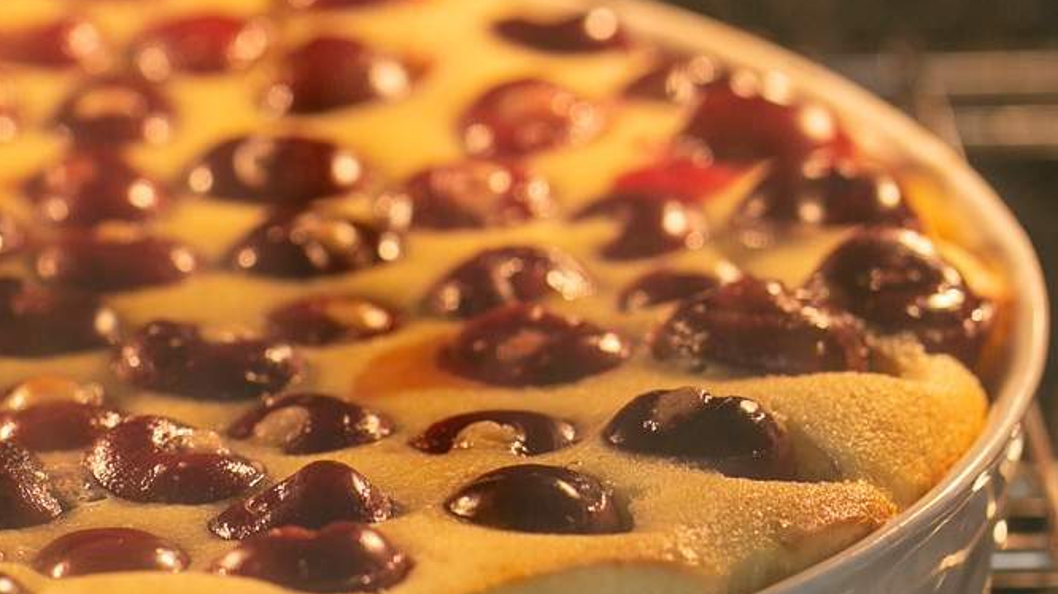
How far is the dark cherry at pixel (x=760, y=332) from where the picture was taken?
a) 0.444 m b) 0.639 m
a

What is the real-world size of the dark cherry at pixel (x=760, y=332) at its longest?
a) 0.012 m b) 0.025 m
b

